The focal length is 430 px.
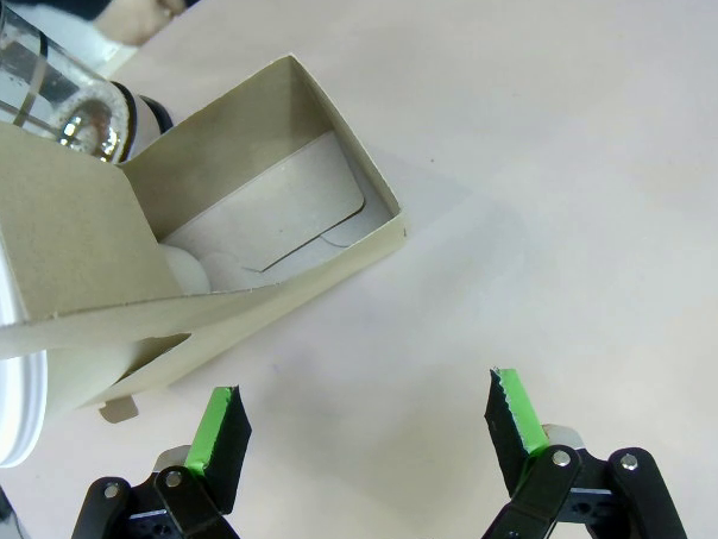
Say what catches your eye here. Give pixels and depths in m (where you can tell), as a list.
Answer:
- white lidded cup (0, 382): 0.084 m
- carrier (275, 215): 0.252 m
- clear glass vessel (44, 85)

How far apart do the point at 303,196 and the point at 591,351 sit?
0.626 feet

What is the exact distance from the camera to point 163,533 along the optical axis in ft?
0.286

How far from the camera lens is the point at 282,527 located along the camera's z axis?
0.235 metres

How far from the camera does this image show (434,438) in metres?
0.229

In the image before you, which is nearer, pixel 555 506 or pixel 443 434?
pixel 555 506

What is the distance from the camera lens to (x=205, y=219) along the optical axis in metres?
0.258

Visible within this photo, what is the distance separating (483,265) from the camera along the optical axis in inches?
9.18

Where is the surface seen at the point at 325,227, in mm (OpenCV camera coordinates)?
(-19, -24, 247)

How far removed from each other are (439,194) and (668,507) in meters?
0.200

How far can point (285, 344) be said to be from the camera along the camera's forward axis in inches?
9.64

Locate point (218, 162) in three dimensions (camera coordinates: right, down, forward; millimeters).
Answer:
(-73, -56, 212)

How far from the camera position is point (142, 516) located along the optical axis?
0.273 ft

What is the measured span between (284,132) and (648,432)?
278 mm

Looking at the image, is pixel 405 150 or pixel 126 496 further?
pixel 405 150

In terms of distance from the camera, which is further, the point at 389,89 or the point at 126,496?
the point at 389,89

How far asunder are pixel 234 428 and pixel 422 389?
0.133m

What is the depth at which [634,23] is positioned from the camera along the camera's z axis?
23.0cm
